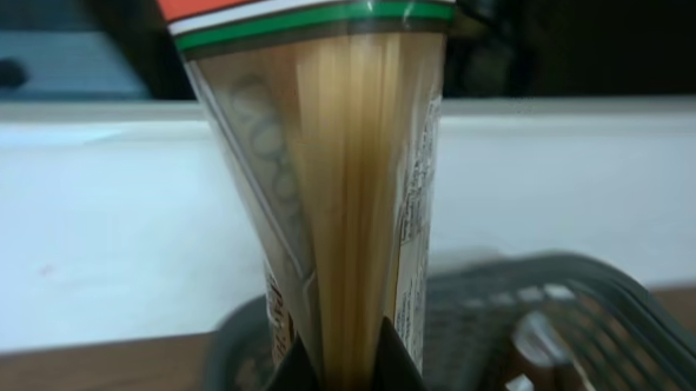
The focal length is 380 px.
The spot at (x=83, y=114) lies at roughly 42.2 cm from the camera.
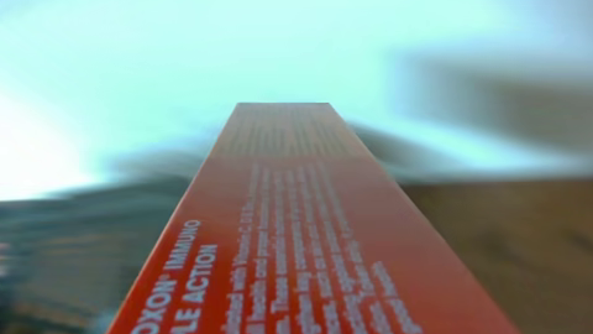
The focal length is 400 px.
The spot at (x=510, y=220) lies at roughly 43.6 cm from the camera.
